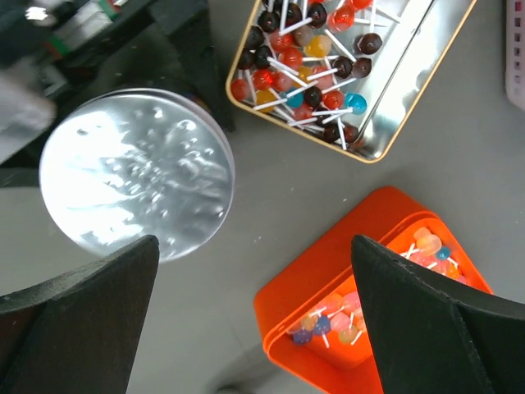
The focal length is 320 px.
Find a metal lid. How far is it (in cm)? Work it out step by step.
Location: (137, 164)
Edges: (40, 162), (232, 183)
Size in the image = sqrt((232 - 40)^2 + (183 - 162)^2) = 193 px
Physical size: about 8.3 cm
Distance = focal length * physical size / size in the image = 320 * 8.3 / 193 = 13.8 cm
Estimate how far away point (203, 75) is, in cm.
17.6
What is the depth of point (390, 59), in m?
0.23
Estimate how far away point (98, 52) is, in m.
0.13
